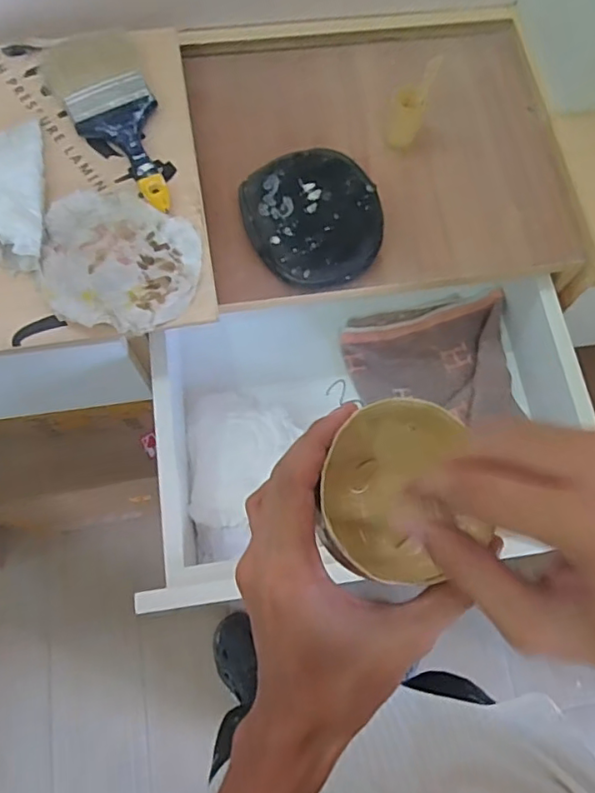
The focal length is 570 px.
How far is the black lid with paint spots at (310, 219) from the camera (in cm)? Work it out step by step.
Edges: (241, 219), (383, 219)
Real size across the view ≈ 16.4 cm
Size in the image = 383 - 241 = 142 px
Distance = focal length · real size / size in the image = 570 · 16.4 / 142 = 65.8 cm
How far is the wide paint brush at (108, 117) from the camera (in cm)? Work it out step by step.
Edges: (88, 35), (160, 211)
Real size across the view ≈ 21.6 cm
Size in the image = √((160 - 88)² + (211 - 35)²) = 190 px
Distance = focal length · real size / size in the image = 570 · 21.6 / 190 = 64.8 cm
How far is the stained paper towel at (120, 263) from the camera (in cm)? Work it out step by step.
Edges: (40, 261), (202, 261)
Real size across the view ≈ 17.3 cm
Size in the image = 202 - 40 = 162 px
Distance = focal length · real size / size in the image = 570 · 17.3 / 162 = 60.9 cm
